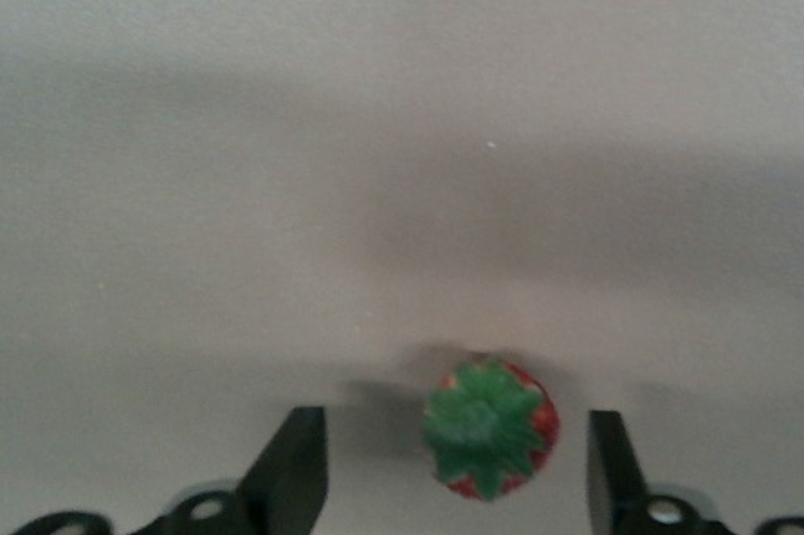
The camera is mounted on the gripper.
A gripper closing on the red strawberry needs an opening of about 0.03 m.
